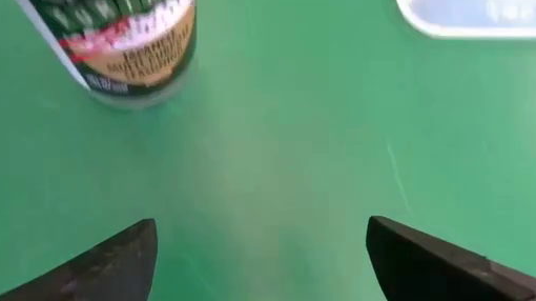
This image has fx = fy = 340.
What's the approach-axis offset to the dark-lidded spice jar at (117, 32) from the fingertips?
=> 0.3 inches
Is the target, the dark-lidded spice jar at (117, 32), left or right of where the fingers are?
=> Left
